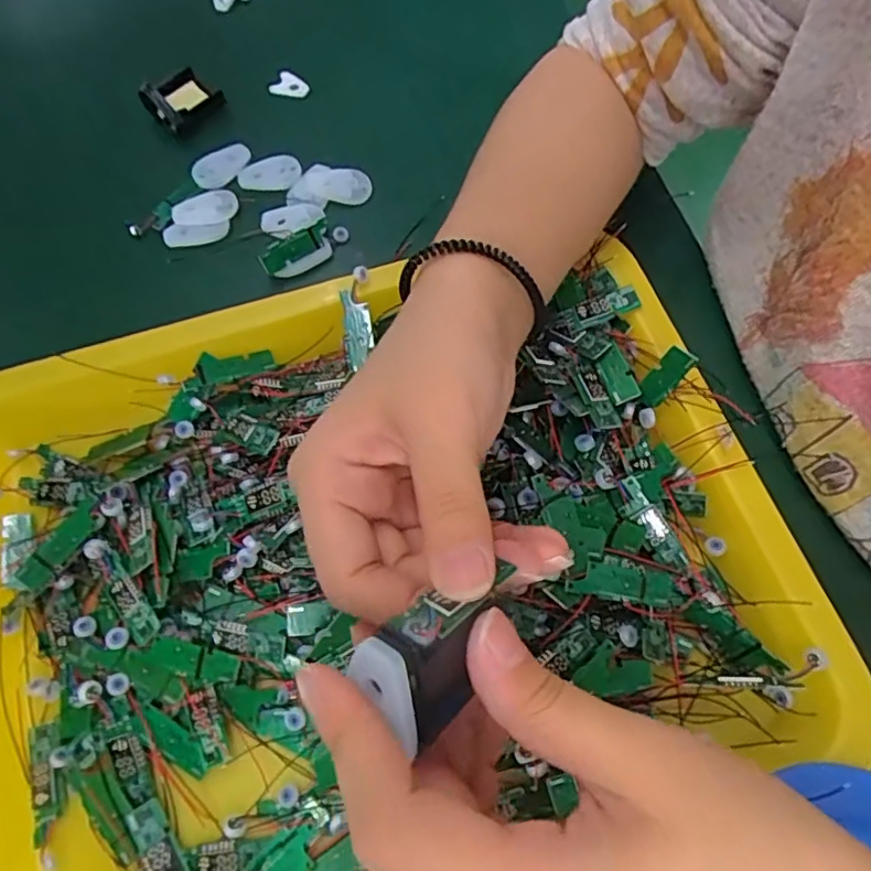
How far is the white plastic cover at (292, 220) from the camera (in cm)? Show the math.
Endpoints: (261, 229), (320, 208)
True span ≈ 3.5 cm
Span in the image = √((320 - 261)² + (229 - 208)²) = 63 px
Focal length ≈ 650 px
Depth = focal length · true span / span in the image = 650 · 3.5 / 63 = 36.1 cm
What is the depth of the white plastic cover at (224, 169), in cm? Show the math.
Endpoints: (193, 181), (251, 153)
True span ≈ 3.7 cm
Span in the image = √((251 - 193)² + (181 - 153)²) = 64 px
Depth = focal length · true span / span in the image = 650 · 3.7 / 64 = 37.6 cm
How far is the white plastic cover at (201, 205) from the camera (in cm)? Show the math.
Endpoints: (171, 219), (238, 200)
True span ≈ 3.8 cm
Span in the image = √((238 - 171)² + (219 - 200)²) = 70 px
Depth = focal length · true span / span in the image = 650 · 3.8 / 70 = 35.3 cm
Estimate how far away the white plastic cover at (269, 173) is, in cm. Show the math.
Endpoints: (237, 176), (302, 171)
True span ≈ 3.7 cm
Span in the image = √((302 - 237)² + (176 - 171)²) = 65 px
Depth = focal length · true span / span in the image = 650 · 3.7 / 65 = 37.0 cm
